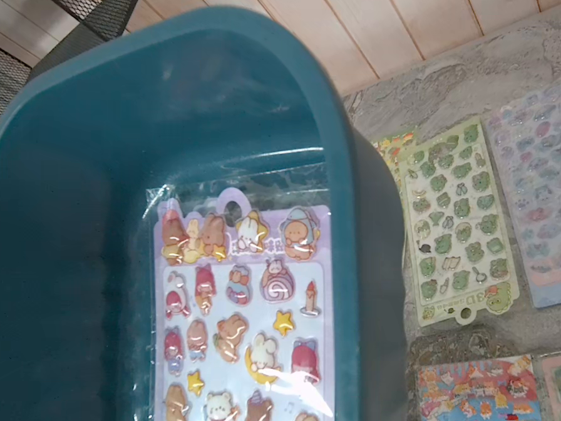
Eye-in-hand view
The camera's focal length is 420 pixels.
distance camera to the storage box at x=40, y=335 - 18.1 cm
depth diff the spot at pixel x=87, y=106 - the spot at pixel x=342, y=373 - 9.3 cm
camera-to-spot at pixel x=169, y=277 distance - 19.5 cm
